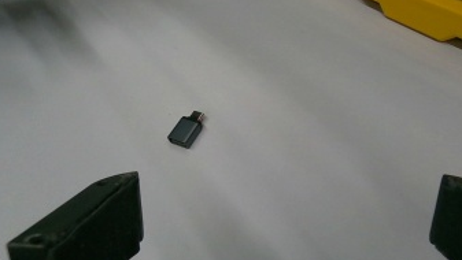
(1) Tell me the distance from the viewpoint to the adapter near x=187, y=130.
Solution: 7 inches
